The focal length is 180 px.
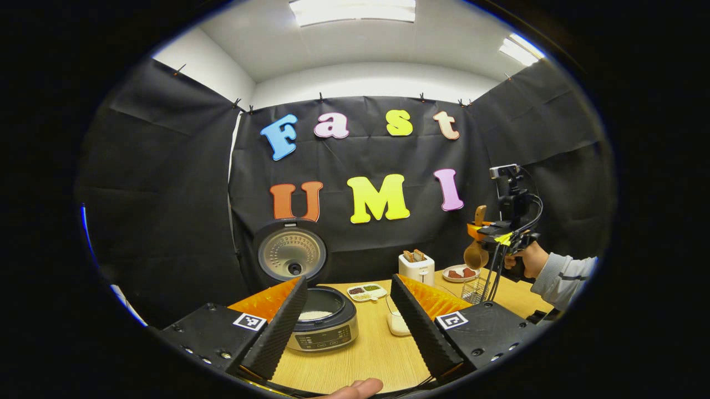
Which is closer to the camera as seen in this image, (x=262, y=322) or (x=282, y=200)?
(x=262, y=322)

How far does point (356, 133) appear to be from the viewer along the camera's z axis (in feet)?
3.322

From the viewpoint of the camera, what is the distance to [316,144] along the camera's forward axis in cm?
99.2

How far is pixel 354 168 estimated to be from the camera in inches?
38.54

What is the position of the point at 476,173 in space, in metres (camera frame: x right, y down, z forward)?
(0.780, -0.200, 0.918)

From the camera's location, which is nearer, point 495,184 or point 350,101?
point 495,184

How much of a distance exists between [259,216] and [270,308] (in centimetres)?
93.0

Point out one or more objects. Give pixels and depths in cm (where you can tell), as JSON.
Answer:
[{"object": "divided dish", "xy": [366, 291], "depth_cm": 65.8}, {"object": "plate", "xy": [459, 270], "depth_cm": 67.5}, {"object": "rice cooker", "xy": [321, 322], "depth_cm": 28.7}, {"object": "toaster", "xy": [415, 268], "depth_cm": 57.0}, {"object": "wooden table", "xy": [376, 355]}, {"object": "wire chopstick holder", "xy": [475, 291]}]

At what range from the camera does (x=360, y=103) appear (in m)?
1.040

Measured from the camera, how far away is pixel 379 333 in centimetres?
35.0

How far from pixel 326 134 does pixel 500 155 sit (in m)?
1.222

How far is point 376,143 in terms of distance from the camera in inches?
39.47

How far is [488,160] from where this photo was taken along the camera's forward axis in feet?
3.058

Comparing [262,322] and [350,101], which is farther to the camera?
[350,101]

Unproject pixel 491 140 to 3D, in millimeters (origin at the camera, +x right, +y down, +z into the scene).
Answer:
(1035, -515, 947)

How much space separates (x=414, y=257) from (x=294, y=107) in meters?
1.252

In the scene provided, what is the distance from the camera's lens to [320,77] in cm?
125.6

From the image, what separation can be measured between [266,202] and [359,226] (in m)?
0.539
